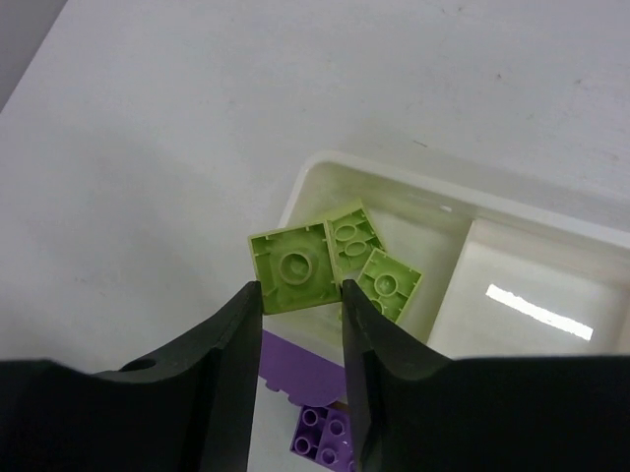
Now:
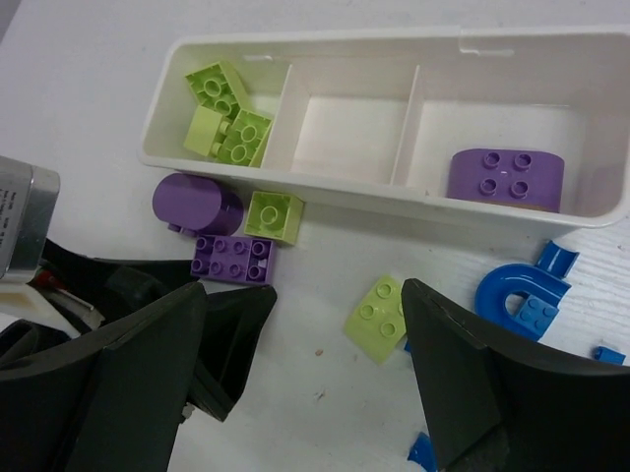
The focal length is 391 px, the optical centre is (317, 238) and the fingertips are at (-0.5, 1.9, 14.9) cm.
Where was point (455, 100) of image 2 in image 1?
out of view
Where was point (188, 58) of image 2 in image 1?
[327, 178]
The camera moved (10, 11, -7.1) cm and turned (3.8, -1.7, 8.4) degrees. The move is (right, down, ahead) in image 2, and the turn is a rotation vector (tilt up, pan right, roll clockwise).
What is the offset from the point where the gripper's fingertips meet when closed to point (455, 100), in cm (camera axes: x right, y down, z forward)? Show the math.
In image 1: out of view, so can't triangulate
Depth by eye ≈ 25.9 cm
Right of the camera ≈ 9.3 cm
Down from the camera ≈ -9.2 cm
Offset = (right, down, depth) - fingertips = (9.3, -9.2, 25.9) - (-0.5, 1.9, 14.9) = (9.8, -11.1, 11.0) cm
Between the fingers? no
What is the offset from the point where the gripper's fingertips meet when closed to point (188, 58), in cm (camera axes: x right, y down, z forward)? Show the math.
In image 1: (327, 178)
Lens distortion: small
Without the rotation = (327, 178) rotated by (-3.8, 1.7, -8.4) degrees = (332, 203)
Parallax in y = 203 - 58 = 145 px
Pixels from centre = 203 - 238 = -35 px
Depth = (focal length · move down - pixels from centre · move ahead) / parallax = (391 · 11 - (-35) · (-7.1)) / 145 = (4301 - 248.5) / 145 = 4052.5 / 145 = 27.9 cm
Right of the camera ≈ -9.3 cm
Down from the camera ≈ -13.0 cm
Offset = (right, down, depth) - fingertips = (-9.3, -13.0, 27.9) - (-0.5, 1.9, 14.9) = (-8.8, -14.9, 13.0) cm
Between the fingers? no
